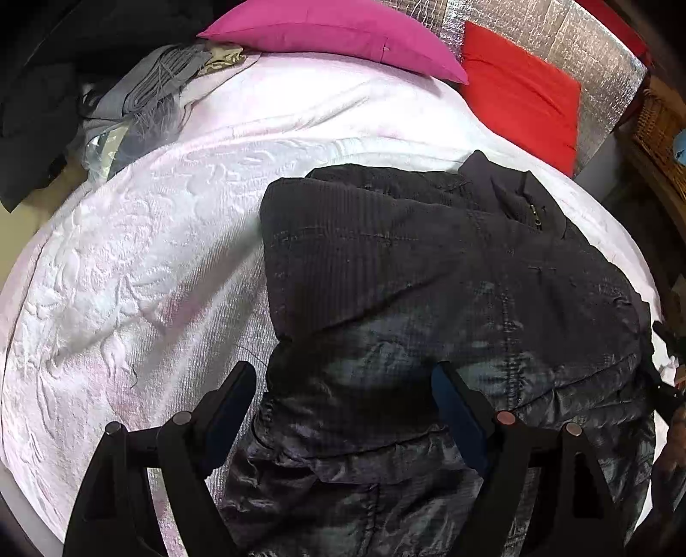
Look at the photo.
1. Compute the depth of the spot at pixel (x=284, y=97) in camera coordinates. Use centimeters. No need to be exact.
30
2. Where in the image can you see a large black padded jacket? Not visible? Then just say "missing".
(x=428, y=300)
3. The spot at pixel (x=372, y=500) is less than 20 cm from camera, true? Write 1 for yes and 0 for no.
1
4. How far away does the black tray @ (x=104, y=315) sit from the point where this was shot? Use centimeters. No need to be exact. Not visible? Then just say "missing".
missing
